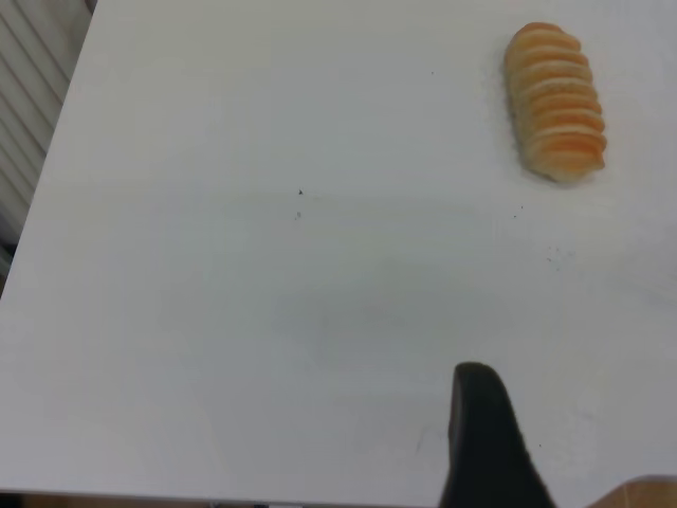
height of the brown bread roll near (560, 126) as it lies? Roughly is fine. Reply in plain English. In this pose, the height of the brown bread roll near (560, 126) is 4 cm.
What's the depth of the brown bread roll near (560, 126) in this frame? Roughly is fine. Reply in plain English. The image puts the brown bread roll near (560, 126) at a depth of 49 cm.
